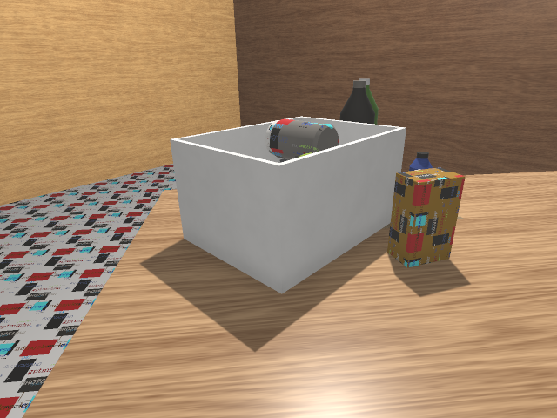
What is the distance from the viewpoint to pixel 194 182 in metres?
0.673

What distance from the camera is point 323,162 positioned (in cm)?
57.2

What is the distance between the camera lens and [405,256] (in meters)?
0.648

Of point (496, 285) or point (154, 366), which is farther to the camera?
point (496, 285)

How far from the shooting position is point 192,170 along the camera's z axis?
2.181 ft

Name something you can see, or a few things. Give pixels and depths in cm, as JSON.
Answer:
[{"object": "box", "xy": [424, 215], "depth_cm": 61.4}, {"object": "jar", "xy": [299, 138], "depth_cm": 70.4}]

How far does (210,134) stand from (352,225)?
354 mm

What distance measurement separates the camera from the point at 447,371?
431mm

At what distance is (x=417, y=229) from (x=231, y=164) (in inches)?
13.56

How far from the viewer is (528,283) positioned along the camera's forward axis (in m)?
0.596

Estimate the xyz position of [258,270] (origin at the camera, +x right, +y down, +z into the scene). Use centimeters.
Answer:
(-3.4, 10.7, 60.8)

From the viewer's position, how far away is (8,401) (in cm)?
119.0

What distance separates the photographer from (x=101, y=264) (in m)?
2.004

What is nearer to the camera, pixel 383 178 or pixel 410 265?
pixel 410 265

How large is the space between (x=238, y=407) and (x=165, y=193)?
0.770m

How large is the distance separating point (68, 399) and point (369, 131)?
73.2 centimetres

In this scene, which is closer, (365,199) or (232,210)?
(232,210)

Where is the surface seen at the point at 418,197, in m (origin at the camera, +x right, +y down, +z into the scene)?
(0.238, -0.020, 0.594)
